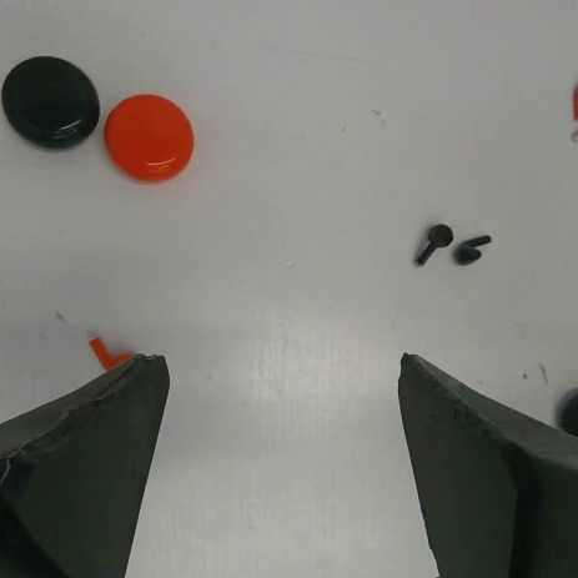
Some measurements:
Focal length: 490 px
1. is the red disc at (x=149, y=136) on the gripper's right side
No.
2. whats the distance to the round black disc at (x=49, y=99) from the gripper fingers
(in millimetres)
Roughly 207 millimetres.
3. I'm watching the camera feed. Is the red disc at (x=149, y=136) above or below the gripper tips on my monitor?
Above.
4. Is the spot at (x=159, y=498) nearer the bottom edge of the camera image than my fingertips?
Yes.
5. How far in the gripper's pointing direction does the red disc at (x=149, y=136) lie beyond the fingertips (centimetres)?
16.1 centimetres forward.
